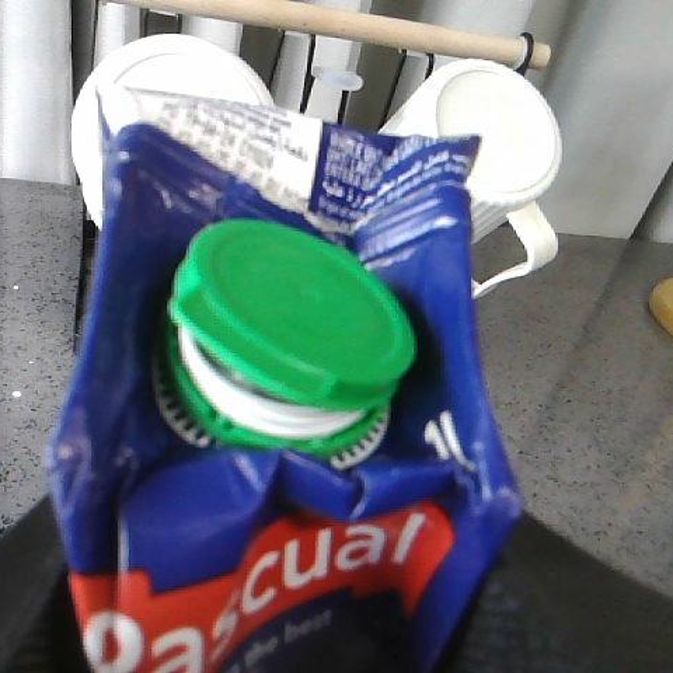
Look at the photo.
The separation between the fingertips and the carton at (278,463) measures 5 cm.
